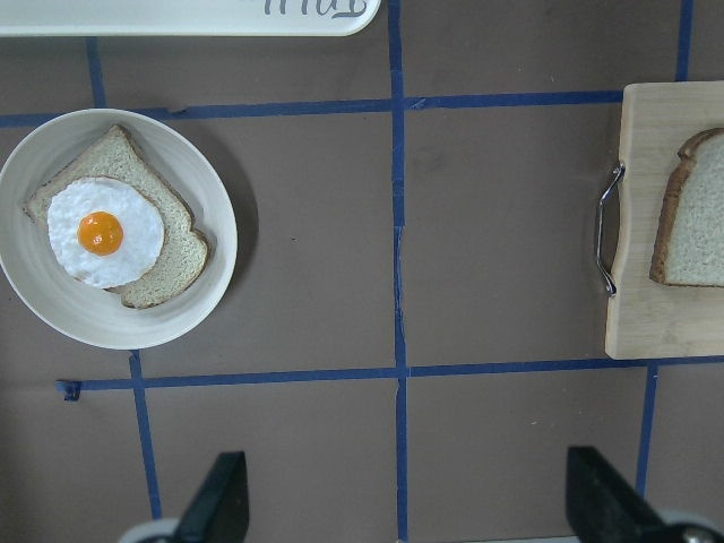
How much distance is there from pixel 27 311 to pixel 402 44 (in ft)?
1.315

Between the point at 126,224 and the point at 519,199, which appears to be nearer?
the point at 126,224

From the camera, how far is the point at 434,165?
1.466 ft

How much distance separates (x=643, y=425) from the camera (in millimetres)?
506

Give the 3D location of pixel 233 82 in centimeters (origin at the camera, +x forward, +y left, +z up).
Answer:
(42.9, 10.7, 15.5)

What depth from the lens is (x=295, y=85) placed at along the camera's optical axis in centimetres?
43.0

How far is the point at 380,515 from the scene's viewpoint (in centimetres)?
52.3

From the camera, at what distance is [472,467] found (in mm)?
512

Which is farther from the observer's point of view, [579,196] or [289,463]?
[289,463]

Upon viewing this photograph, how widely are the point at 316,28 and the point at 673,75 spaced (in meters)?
0.297

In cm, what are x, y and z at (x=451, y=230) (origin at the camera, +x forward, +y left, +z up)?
(46.0, -7.6, 3.6)

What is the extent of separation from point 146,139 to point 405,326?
27.0 centimetres

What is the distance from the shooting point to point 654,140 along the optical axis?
1.415 feet

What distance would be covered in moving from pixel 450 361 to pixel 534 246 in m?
0.129

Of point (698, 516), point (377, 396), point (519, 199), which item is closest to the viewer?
point (519, 199)

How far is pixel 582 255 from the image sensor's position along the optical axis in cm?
46.7

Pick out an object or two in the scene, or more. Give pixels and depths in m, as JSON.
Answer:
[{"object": "plate", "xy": [68, 322], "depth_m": 0.449}, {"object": "bread", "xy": [700, 208], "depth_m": 0.434}]

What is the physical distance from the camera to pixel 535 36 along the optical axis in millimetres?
425
